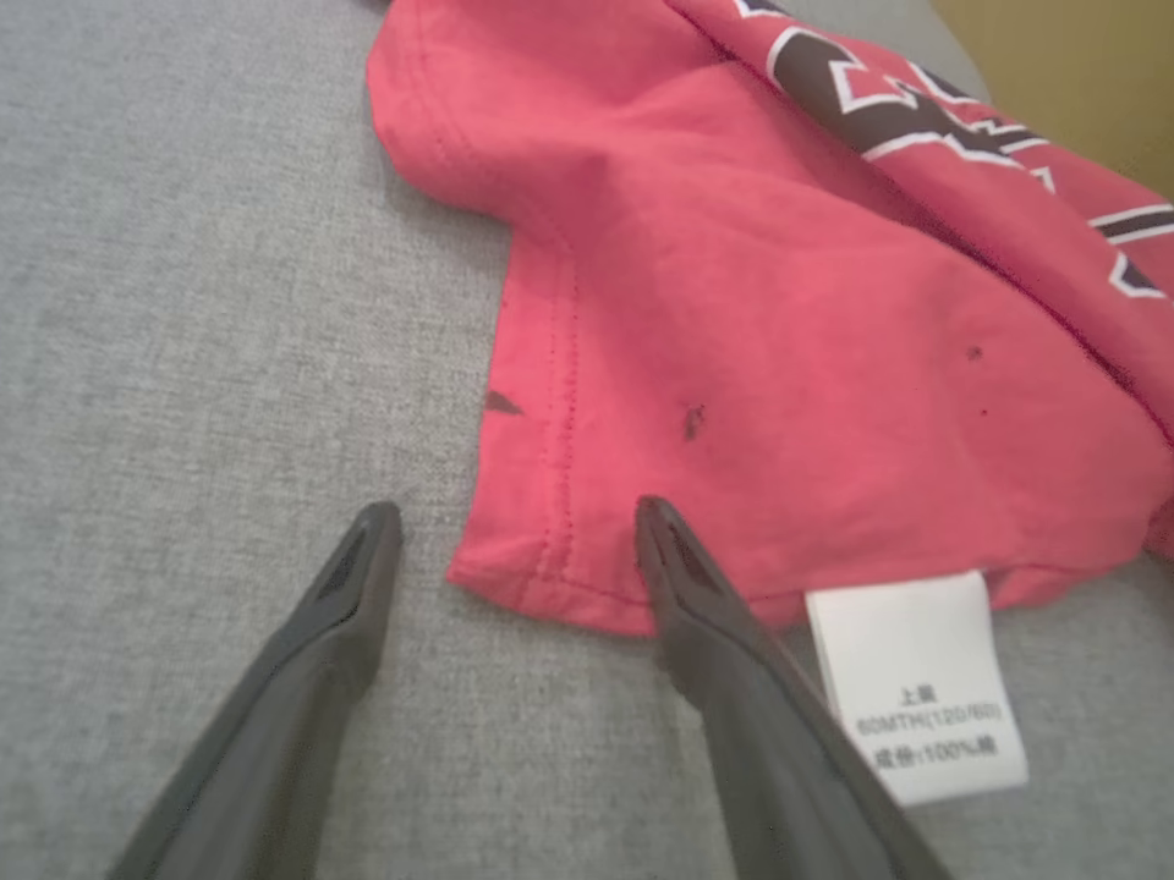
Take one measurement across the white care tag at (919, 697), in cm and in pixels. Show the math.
Actual size ≈ 3.2 cm
Edge pixels: (893, 583), (942, 799)
Apparent size = sqrt((942 - 893)^2 + (799 - 583)^2) = 221 px
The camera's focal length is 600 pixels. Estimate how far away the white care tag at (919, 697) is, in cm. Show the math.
Distance from the camera = focal length * actual size / apparent size = 600 * 3.2 / 221 = 8.7 cm
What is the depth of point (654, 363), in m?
0.114
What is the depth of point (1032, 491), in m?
0.115
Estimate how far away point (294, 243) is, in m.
0.123
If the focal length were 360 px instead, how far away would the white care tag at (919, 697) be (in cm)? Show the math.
Distance from the camera = focal length * actual size / apparent size = 360 * 3.2 / 221 = 5.2 cm
